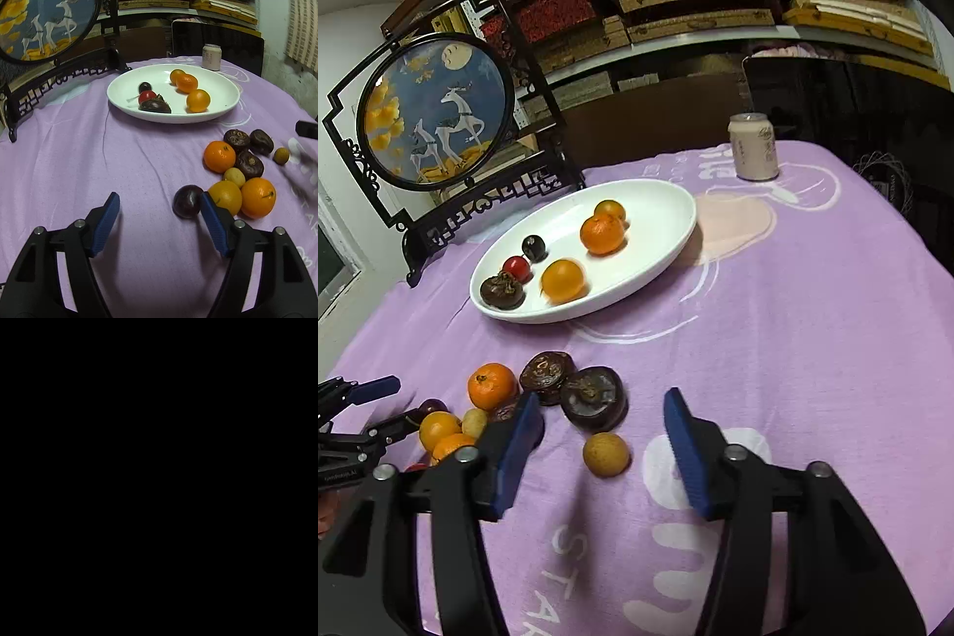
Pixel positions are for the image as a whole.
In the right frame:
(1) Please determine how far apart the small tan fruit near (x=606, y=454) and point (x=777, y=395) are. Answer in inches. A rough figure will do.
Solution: About 4 in.
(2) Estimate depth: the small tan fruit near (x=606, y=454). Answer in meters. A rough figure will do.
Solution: About 0.14 m.
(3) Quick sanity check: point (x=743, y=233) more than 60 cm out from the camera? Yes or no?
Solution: No.
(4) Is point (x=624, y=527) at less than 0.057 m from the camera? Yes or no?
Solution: No.
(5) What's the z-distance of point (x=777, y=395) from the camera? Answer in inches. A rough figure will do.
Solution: About 6 in.
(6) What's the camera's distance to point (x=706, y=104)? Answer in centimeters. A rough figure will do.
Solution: About 84 cm.
